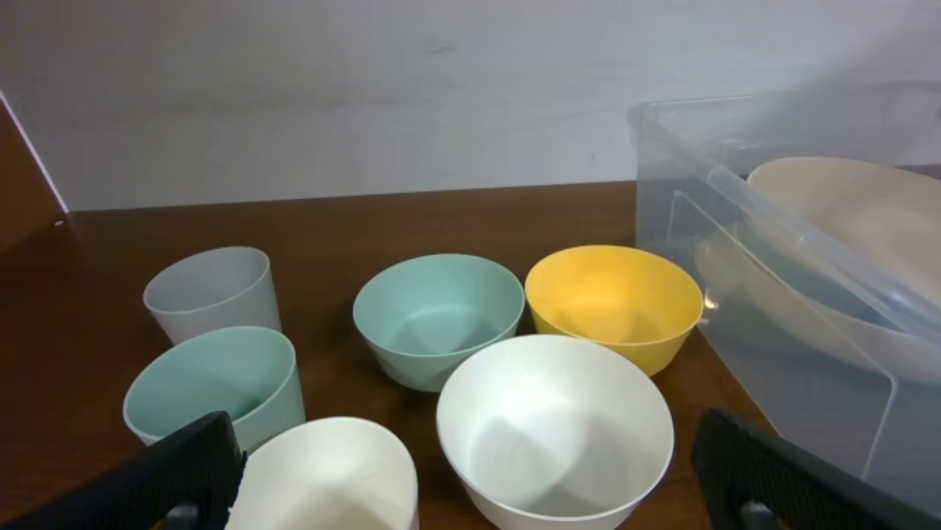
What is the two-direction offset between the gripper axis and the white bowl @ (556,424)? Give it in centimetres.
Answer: right: 5.0cm, down: 13.6cm
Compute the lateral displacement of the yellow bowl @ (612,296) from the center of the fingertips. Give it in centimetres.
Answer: right: 11.4cm
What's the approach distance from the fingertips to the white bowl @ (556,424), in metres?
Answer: about 0.141m
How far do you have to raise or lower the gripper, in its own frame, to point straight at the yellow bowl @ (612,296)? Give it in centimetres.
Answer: down: 12.2cm
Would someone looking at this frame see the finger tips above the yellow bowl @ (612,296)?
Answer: nope
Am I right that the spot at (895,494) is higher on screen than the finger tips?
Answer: nope
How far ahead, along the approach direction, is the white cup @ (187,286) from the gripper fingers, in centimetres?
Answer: about 21.5cm
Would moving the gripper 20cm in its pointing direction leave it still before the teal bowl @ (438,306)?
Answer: yep
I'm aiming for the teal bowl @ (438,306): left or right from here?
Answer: left
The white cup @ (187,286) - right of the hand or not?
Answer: nope
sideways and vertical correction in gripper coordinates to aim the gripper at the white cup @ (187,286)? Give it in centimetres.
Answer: left: 19.6cm, down: 8.4cm
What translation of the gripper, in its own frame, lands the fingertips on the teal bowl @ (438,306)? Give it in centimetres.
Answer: left: 2.8cm, down: 13.1cm, forward: 26.7cm
